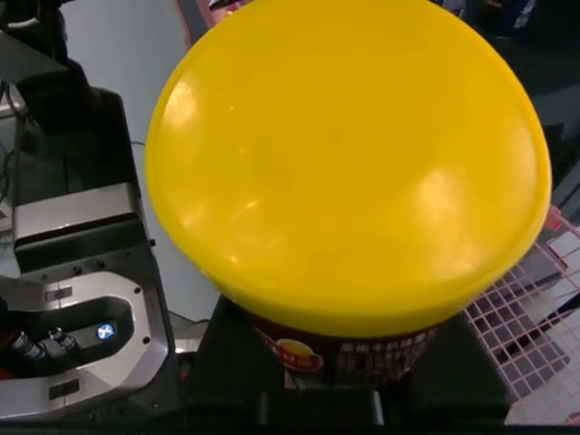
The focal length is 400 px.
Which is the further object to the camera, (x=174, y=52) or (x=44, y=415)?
(x=174, y=52)

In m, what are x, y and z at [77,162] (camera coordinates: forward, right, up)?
(0.504, -0.271, 0.070)

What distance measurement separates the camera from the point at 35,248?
1.436 ft

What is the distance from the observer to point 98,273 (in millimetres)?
429

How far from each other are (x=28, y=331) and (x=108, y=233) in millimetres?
127

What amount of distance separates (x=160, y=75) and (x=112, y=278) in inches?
59.05

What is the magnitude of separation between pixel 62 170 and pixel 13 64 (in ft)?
0.422

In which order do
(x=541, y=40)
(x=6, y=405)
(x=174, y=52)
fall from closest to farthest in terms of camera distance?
1. (x=6, y=405)
2. (x=541, y=40)
3. (x=174, y=52)

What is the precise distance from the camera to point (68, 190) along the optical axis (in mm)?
476

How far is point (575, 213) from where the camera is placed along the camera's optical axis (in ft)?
2.431

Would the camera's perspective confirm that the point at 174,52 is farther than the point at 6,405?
Yes

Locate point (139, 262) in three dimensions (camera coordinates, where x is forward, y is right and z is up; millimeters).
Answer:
(452, -171, -52)

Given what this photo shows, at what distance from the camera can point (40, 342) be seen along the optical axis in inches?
14.82

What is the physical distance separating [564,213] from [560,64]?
0.341 m

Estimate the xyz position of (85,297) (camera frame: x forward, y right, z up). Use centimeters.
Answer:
(40.5, -21.0, -8.2)

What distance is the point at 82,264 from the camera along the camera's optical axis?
44.6cm

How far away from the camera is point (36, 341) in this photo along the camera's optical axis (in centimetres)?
37.7

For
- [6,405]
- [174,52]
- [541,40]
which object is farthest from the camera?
[174,52]

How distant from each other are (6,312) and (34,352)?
4.8cm

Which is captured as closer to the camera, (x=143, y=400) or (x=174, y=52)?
(x=143, y=400)

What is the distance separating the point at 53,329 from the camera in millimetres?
390

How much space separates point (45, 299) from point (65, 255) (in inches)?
2.50

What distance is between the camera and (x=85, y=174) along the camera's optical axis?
19.45 inches
